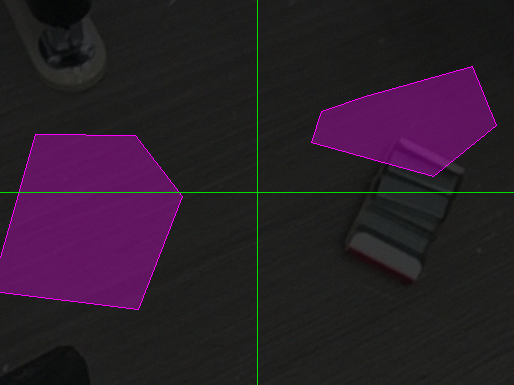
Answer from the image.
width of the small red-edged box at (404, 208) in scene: 40 mm
